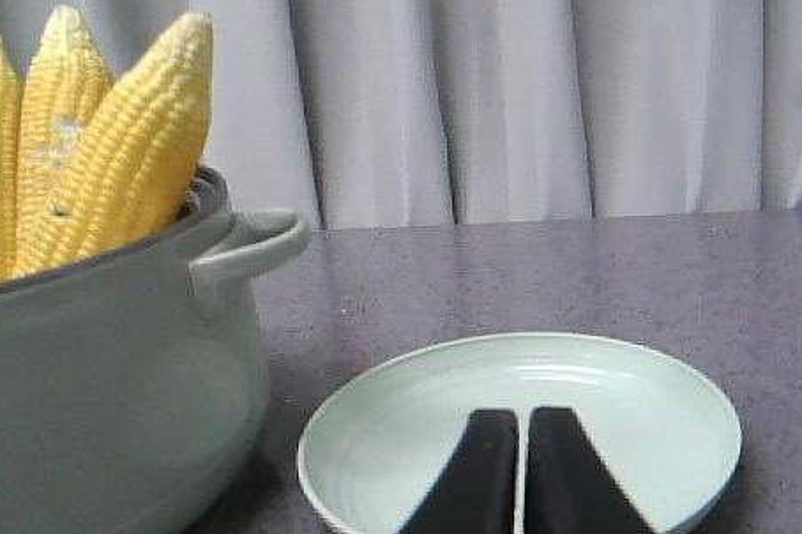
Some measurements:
How far do I shift left or right to line up with the cream plate?
=> 2.7 inches left.
Give the lateral move that would center the gripper on the pot.
=> 5.8 inches left.
